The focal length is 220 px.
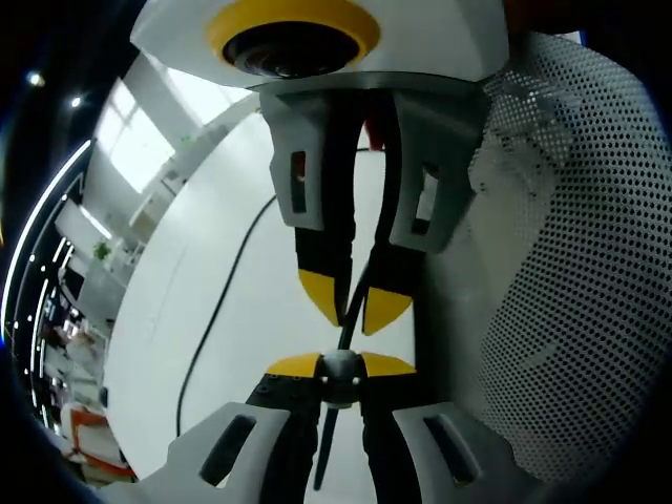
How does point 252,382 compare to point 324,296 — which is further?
point 252,382

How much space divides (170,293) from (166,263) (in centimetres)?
17.7

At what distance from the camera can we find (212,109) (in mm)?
1873

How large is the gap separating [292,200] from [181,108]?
3050mm

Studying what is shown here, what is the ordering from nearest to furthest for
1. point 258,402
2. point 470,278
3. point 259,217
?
point 258,402 < point 470,278 < point 259,217

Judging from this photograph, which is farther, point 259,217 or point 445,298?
point 259,217

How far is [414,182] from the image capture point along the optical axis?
0.226 feet

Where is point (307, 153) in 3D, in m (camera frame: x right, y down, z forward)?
(-0.012, -0.039, 0.079)

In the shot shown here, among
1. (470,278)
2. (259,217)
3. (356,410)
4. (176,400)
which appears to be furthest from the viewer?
(259,217)

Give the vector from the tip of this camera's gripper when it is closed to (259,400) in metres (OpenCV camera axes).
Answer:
(-0.033, -0.004, -0.050)

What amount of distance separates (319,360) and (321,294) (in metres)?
0.034

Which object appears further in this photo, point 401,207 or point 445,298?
point 445,298

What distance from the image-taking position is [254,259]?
0.352m

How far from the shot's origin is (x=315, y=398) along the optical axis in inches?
2.83

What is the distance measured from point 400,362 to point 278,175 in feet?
0.325

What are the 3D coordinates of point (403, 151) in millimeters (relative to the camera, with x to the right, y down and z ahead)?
(21, -33, 65)

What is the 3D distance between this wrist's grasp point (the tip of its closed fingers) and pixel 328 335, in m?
0.118

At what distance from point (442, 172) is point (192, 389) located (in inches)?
15.98

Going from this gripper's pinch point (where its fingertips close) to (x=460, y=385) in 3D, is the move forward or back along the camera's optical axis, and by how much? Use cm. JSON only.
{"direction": "forward", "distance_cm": 3.5}

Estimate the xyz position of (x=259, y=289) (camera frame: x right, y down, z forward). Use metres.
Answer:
(-0.117, 0.052, 0.309)

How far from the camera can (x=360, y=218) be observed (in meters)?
0.308

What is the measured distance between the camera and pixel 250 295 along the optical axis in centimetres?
30.9

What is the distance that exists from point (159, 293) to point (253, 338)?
1.415ft

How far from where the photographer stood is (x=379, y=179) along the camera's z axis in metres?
0.344

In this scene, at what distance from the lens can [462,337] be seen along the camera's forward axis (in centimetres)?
17.6

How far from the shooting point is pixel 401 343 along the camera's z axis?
0.637ft

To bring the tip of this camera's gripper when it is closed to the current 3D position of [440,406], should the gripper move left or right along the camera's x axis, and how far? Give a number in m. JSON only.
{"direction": "right", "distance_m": 0.031}
